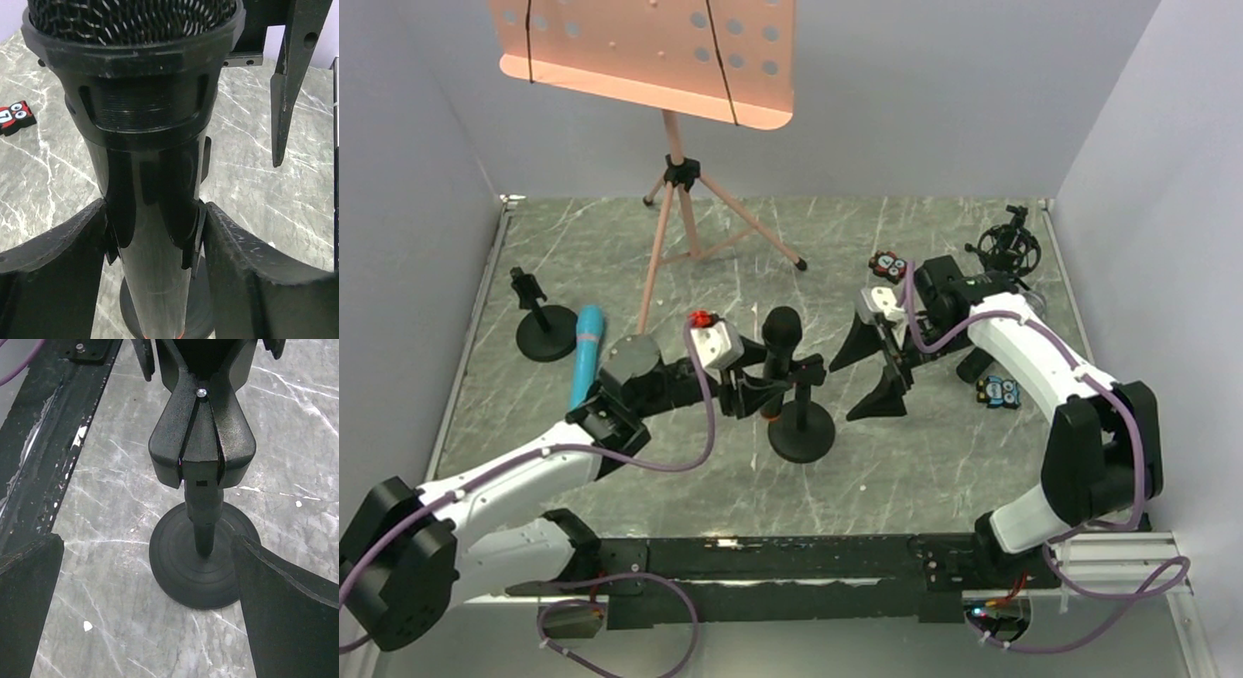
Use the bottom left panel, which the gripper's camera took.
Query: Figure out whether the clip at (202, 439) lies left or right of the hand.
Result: Right for the clip at (202, 439).
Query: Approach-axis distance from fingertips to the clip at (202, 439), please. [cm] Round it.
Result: The clip at (202, 439): 1 cm.
